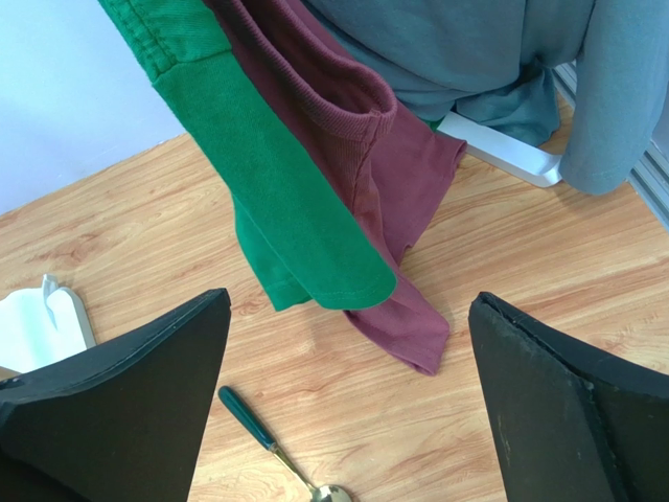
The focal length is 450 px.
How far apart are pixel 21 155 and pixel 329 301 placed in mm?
656

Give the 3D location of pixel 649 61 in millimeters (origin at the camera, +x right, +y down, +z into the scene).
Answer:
(220, -132, 303)

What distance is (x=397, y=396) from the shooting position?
404 millimetres

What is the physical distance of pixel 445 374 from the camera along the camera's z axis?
1.308ft

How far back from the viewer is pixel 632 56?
0.995 feet

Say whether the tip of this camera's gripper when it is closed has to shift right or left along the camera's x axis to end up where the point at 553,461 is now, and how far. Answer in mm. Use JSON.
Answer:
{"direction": "right", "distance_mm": 38}

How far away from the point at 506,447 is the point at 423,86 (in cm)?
38.8

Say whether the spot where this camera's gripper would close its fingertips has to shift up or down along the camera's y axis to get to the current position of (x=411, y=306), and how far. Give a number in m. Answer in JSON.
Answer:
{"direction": "down", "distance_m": 0.034}

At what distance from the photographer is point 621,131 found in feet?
1.108

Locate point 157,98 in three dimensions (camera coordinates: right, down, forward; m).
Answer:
(-0.254, -0.219, 0.652)

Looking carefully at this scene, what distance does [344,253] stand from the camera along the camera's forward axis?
237 millimetres

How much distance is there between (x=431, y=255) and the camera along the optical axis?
1.507ft

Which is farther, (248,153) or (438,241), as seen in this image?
(438,241)

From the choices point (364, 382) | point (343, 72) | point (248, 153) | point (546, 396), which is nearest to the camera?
point (546, 396)

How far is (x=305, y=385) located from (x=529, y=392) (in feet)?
1.190

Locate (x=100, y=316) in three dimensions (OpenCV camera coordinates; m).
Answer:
(-0.294, 0.082, 0.576)

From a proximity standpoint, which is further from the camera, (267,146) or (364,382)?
(364,382)

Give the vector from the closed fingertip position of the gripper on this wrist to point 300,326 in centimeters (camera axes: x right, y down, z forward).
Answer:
(-3.9, 6.2, 32.2)

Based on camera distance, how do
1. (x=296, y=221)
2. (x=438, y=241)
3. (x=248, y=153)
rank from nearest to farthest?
(x=248, y=153) → (x=296, y=221) → (x=438, y=241)

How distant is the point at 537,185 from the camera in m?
0.452

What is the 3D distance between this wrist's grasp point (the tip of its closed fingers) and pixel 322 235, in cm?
7.7

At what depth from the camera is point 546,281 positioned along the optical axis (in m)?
0.406

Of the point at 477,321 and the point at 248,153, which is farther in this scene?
the point at 248,153

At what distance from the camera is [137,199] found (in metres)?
0.666

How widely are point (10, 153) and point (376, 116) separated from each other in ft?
2.246

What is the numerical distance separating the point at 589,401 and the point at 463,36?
36.5 cm

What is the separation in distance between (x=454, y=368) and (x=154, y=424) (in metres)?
0.343
